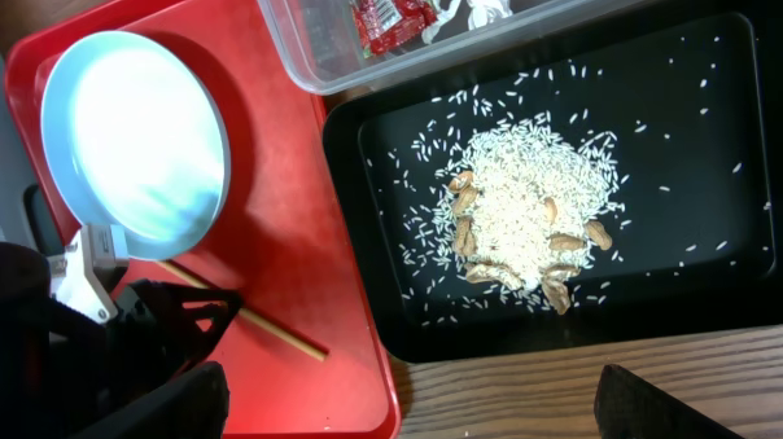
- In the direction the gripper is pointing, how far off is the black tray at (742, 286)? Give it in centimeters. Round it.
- Approximately 16 centimeters
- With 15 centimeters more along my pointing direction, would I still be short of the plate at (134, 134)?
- Yes
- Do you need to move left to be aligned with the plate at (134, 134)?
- Yes
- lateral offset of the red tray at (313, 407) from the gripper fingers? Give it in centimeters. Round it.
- Left: 9 centimeters
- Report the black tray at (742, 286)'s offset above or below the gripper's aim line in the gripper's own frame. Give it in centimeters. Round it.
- Down: 7 centimeters
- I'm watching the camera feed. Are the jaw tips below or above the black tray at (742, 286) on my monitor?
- Below
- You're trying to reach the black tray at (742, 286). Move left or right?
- Right
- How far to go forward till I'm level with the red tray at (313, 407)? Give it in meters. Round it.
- Approximately 0.21 meters
